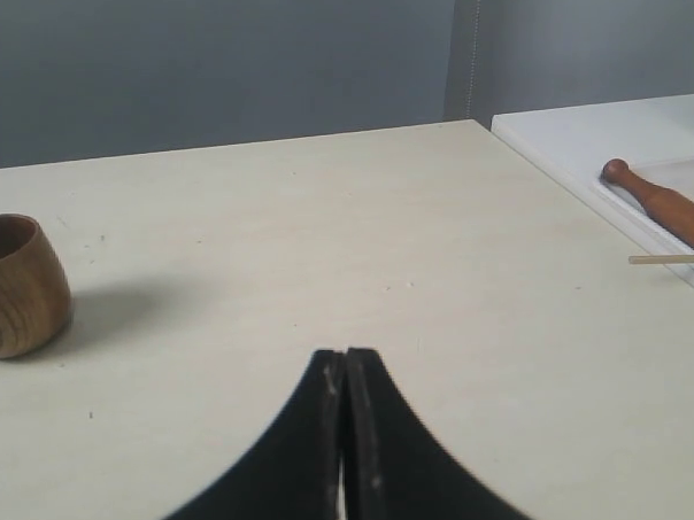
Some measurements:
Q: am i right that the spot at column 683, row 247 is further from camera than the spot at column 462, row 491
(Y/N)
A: Y.
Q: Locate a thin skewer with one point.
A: column 675, row 258
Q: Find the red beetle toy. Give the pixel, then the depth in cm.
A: No red beetle toy in this image.
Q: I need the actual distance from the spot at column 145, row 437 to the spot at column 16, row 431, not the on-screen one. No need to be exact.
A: Roughly 7cm.
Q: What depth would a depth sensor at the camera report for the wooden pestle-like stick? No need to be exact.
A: Roughly 47cm.
